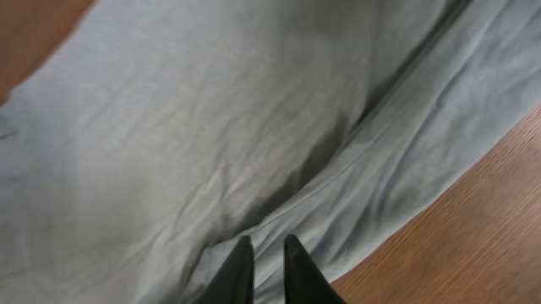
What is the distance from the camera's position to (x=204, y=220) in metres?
0.220

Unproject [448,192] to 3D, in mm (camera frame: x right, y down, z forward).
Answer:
(128, 29, 197)

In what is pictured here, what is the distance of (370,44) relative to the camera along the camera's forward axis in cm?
21.1

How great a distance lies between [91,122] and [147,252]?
12.4cm

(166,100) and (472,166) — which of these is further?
(166,100)

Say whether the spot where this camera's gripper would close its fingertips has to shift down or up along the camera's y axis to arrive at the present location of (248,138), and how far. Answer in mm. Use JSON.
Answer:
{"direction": "up", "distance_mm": 44}

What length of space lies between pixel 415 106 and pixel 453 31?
0.063 metres

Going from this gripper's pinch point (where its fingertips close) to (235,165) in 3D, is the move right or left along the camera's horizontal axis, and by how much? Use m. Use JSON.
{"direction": "left", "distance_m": 0.028}

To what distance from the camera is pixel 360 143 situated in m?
0.208

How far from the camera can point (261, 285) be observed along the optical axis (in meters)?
0.213

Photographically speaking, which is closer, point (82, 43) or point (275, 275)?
point (275, 275)

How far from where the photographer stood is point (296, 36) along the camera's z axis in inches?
8.63

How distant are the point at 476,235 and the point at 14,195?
38.3cm

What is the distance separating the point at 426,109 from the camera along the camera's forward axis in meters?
0.203

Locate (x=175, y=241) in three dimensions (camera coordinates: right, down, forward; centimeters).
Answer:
(-7.8, 7.2, 22.3)

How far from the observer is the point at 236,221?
0.217 m

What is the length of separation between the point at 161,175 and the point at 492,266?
0.258 metres

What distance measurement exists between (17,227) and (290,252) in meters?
0.289

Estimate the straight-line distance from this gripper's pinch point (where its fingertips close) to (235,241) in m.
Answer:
0.131

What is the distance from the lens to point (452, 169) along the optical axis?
0.198m

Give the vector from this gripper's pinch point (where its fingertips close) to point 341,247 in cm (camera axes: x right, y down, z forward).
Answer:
(5.3, 3.8, 11.1)

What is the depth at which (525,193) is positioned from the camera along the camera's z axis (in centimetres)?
18.9

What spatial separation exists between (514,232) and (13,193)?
40.9cm

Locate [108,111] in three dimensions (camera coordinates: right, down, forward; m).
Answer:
(-0.142, -0.036, 0.238)

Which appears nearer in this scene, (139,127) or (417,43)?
(417,43)
